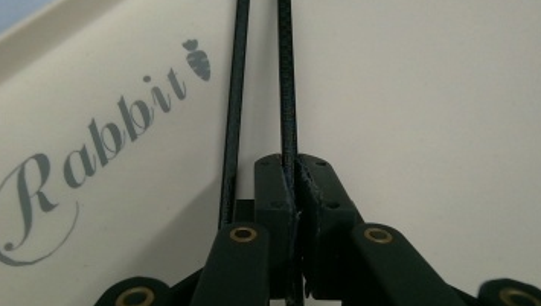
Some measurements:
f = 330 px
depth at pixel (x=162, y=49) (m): 0.138
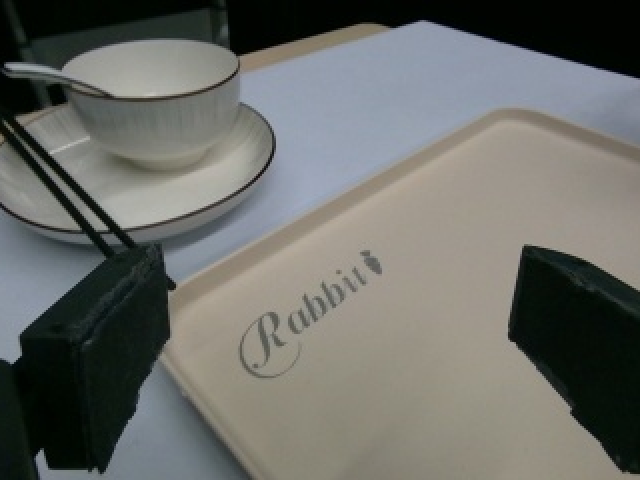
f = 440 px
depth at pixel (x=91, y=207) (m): 0.244
